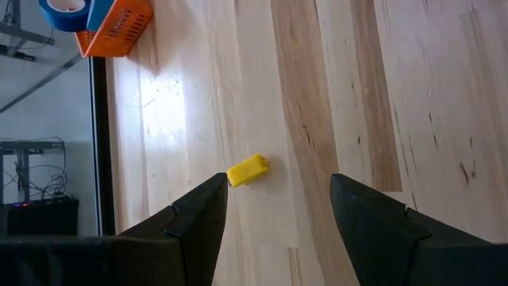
Question: In the wrist view, how should the gripper be shifted to sit in line with the basket at pixel (108,43)? (in centimeters) Count right and down as positive.
Answer: [-21.3, -6.8]

